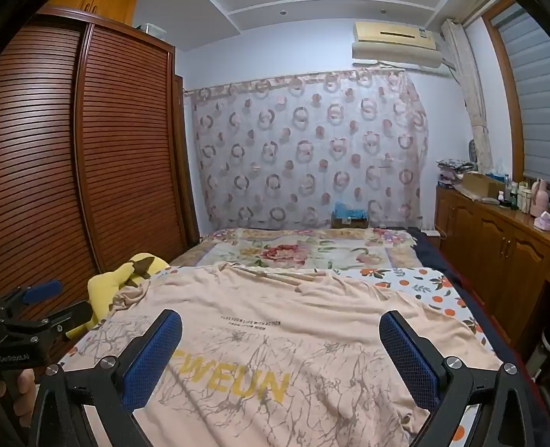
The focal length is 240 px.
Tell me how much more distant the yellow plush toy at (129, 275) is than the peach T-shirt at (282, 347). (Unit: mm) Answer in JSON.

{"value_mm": 368}

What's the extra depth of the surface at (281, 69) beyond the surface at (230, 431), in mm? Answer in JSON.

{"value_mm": 1726}

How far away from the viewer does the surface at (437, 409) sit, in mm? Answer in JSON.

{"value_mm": 36}

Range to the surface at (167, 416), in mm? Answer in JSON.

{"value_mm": 173}

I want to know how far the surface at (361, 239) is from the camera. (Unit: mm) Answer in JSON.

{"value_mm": 1327}

